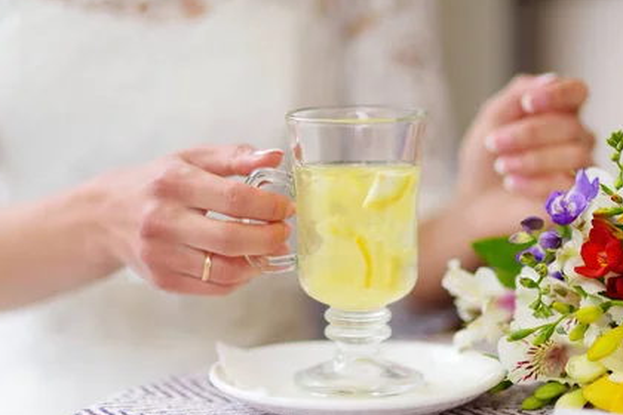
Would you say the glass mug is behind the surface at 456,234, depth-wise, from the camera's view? no
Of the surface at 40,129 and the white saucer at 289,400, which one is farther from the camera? the surface at 40,129
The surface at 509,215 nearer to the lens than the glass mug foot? no
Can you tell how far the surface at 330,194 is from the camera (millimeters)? 817mm
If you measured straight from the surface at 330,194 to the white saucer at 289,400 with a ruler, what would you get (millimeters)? 115mm
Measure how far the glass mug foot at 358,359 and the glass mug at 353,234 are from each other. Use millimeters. 68mm
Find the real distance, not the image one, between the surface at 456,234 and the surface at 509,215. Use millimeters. 66mm
